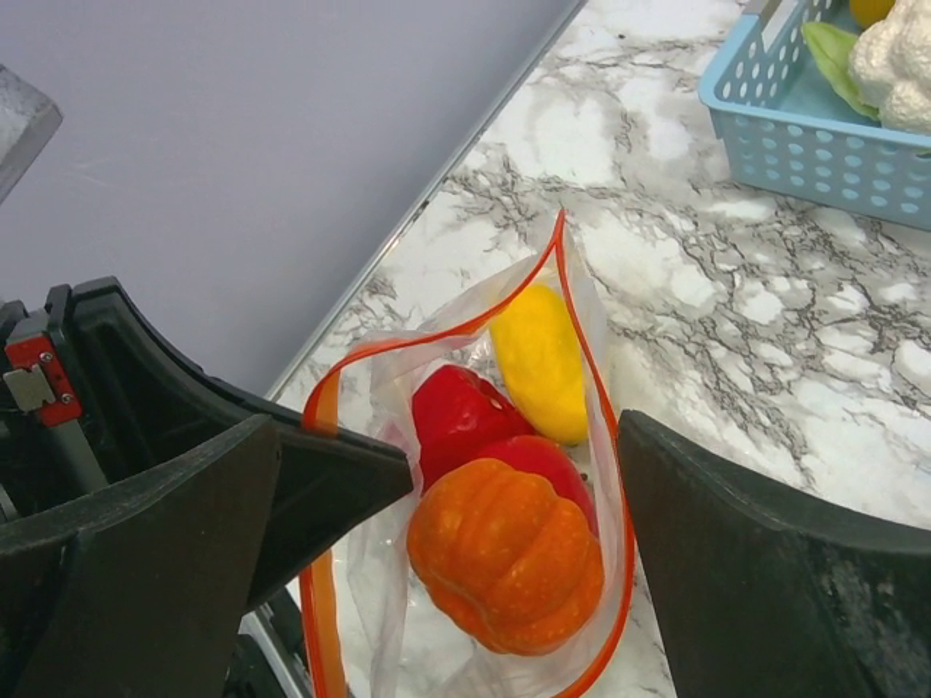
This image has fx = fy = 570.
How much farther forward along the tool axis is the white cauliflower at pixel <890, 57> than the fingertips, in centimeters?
23.1 centimeters more.
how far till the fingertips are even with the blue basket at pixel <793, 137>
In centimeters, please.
Roughly 20.0 centimeters ahead of the tips.
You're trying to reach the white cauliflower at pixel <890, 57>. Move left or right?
That's right.
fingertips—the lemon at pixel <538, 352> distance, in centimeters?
approx 20.0 centimeters
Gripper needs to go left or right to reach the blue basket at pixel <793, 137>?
I'd say right.
